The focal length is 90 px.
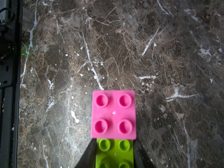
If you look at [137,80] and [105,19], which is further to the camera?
[105,19]

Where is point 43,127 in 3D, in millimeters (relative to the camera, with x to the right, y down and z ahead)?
(-156, 92, 216)

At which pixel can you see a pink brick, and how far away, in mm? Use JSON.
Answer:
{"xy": [113, 114], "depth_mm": 67}

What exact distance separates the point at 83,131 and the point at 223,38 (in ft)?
1.250

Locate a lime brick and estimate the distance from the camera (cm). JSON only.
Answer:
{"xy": [114, 151], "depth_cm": 7.1}

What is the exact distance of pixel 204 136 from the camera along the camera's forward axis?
0.178m

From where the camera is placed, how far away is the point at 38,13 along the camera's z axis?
0.300 metres

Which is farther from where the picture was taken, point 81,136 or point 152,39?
point 152,39

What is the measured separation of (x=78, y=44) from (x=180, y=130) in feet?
1.001

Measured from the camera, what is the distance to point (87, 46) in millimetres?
254

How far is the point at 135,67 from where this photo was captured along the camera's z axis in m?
0.225

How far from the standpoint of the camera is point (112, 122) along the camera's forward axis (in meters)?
0.066

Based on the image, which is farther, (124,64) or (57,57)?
(57,57)

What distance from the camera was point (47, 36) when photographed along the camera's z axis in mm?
275

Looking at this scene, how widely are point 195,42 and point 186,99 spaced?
0.132 metres

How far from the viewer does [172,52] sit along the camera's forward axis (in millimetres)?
224

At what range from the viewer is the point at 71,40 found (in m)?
0.263

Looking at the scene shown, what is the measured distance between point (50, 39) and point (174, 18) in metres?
0.337

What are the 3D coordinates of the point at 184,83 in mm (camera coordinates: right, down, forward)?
(160, 0, 205)
